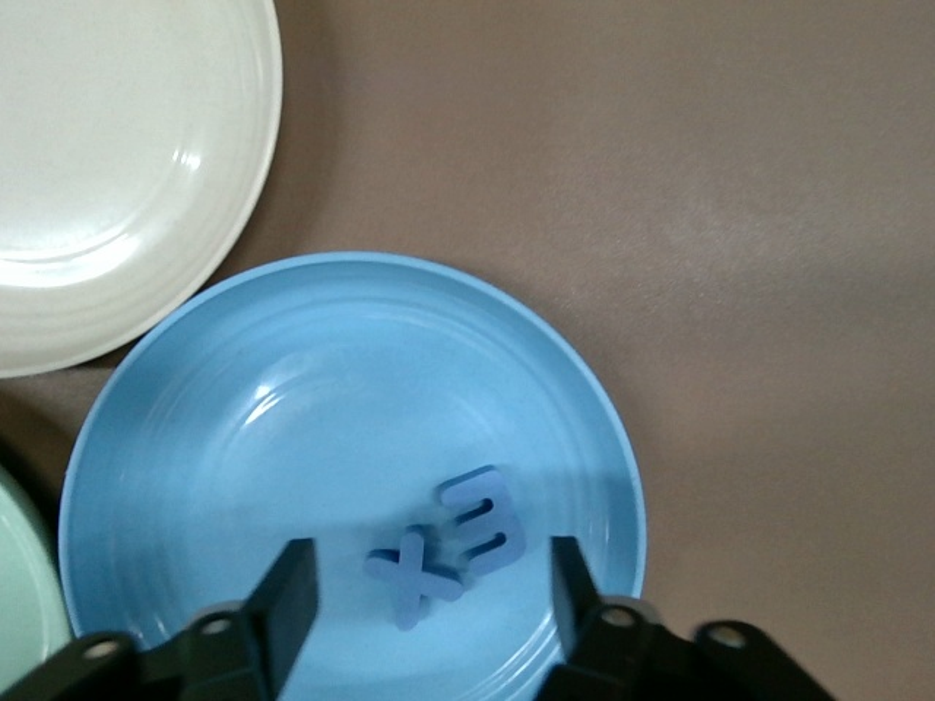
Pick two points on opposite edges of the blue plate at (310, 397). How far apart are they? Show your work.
True size: about 19.2 cm
Edges: (67, 476), (637, 476)
Size in the image = 637 - 67 = 570 px
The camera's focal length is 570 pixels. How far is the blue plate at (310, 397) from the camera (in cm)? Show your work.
Depth = focal length * true size / size in the image = 570 * 19.2 / 570 = 19.2 cm
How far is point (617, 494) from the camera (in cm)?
20.0
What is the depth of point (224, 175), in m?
0.199
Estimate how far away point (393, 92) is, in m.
0.210
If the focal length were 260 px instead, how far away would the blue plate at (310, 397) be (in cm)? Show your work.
Depth = focal length * true size / size in the image = 260 * 19.2 / 570 = 8.8 cm
